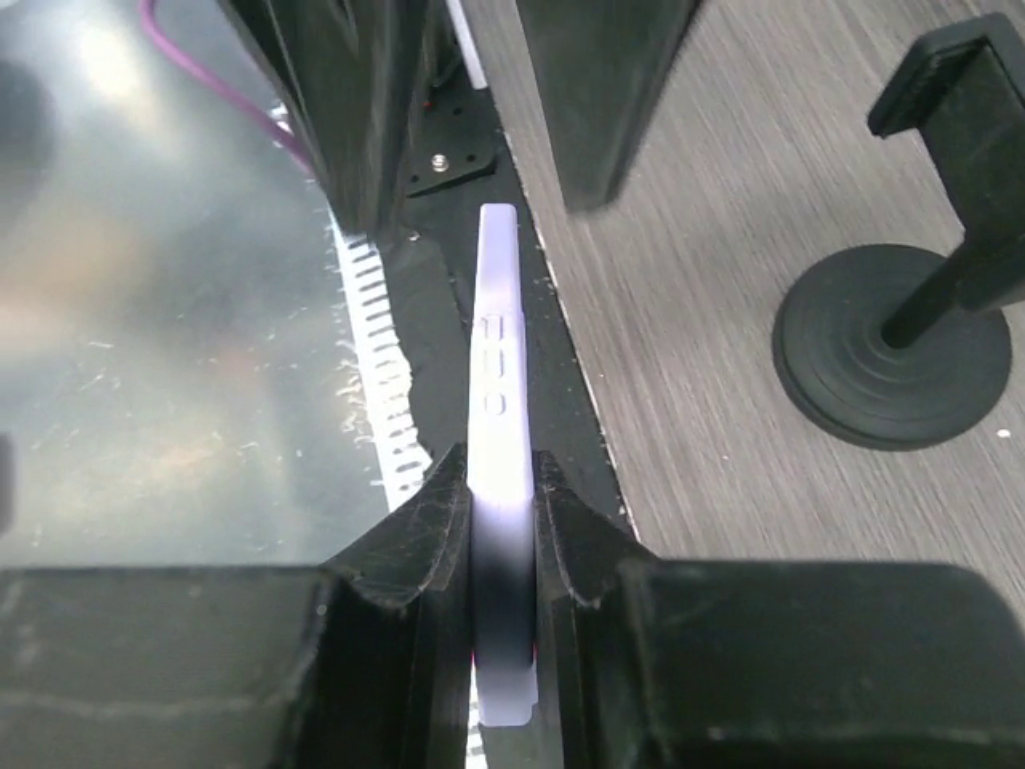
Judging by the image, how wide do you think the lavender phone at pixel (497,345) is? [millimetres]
12 mm
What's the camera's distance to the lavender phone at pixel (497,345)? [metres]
0.14 m
